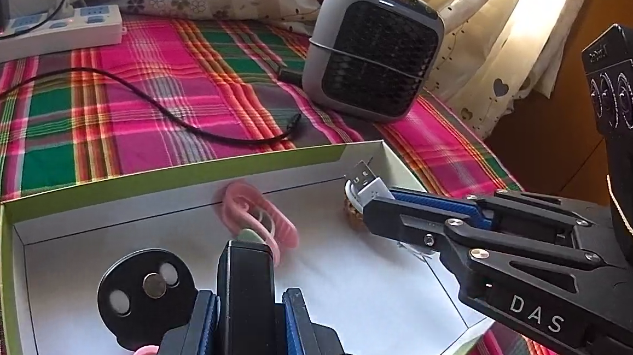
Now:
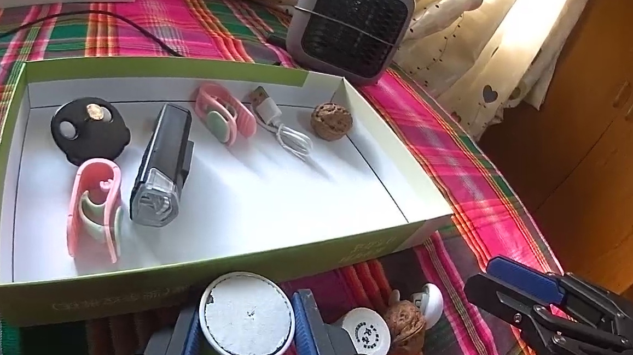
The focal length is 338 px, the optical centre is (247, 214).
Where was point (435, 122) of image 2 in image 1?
[463, 150]
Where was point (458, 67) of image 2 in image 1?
[469, 65]
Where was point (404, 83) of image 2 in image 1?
[428, 106]
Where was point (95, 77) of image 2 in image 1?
[93, 201]
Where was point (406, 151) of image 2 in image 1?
hidden
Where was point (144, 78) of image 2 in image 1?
[154, 191]
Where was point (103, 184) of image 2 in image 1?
out of view
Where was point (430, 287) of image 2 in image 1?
out of view
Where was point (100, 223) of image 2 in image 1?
out of view
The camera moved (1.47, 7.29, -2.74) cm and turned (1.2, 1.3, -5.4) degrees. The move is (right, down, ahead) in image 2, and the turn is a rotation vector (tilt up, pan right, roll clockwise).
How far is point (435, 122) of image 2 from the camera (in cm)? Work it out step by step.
Same point in image 1: (463, 150)
Lens distortion: too large to triangulate
Estimated depth ~ 38.0 cm
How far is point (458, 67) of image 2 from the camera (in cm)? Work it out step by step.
Same point in image 1: (469, 65)
Lens distortion: too large to triangulate
Estimated depth ~ 62.4 cm
